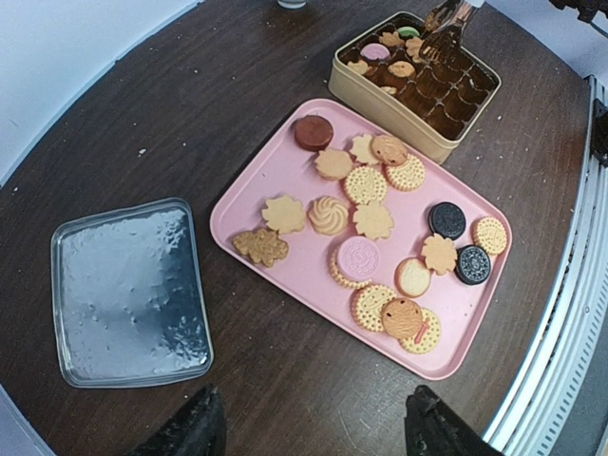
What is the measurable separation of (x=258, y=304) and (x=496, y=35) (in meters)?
0.656

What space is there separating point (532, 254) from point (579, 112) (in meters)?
0.380

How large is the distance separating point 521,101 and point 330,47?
0.332 metres

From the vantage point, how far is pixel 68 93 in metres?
0.358

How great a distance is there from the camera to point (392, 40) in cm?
36.5

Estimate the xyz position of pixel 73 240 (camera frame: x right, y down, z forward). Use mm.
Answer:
(-277, 4, 301)

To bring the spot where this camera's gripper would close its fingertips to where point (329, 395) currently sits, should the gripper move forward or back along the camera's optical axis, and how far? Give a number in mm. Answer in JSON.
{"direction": "forward", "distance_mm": 196}

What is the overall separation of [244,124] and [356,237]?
19.1 centimetres

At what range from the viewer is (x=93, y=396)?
261mm

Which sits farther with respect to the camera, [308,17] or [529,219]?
[308,17]

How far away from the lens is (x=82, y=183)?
0.324m

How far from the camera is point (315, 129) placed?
0.346 metres

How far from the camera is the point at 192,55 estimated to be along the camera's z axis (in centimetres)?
39.0

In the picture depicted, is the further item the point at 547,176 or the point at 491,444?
the point at 547,176

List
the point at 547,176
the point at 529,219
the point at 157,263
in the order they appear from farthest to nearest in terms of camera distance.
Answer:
the point at 547,176, the point at 529,219, the point at 157,263

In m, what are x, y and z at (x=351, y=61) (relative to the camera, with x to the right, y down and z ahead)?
(0.048, -0.221, 0.357)

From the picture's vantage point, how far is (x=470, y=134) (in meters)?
0.392

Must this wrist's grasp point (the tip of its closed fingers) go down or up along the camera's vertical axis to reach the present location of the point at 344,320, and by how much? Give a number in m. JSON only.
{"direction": "down", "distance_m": 0.029}

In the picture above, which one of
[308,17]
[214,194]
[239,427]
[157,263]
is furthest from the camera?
[308,17]

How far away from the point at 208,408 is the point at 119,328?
0.882 ft

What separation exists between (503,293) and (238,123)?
1.243ft

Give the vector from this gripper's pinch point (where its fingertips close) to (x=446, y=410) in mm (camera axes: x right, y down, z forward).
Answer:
(35, -6, -20)

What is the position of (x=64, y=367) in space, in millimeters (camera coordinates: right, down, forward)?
(-272, 142, 259)

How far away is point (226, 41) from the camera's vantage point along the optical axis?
40.2 cm

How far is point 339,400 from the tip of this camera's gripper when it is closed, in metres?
0.225

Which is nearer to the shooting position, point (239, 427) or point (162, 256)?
point (239, 427)

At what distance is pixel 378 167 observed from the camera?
35.2 cm
